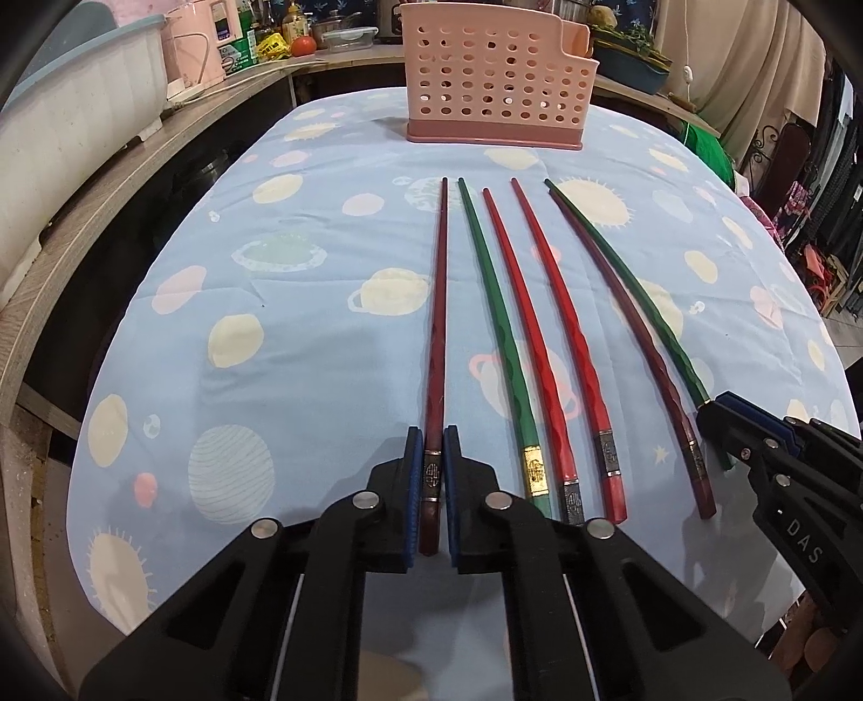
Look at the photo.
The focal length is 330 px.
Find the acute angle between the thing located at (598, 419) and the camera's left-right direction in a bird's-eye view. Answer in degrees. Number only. 82
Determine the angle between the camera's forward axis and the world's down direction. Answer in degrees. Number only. 31
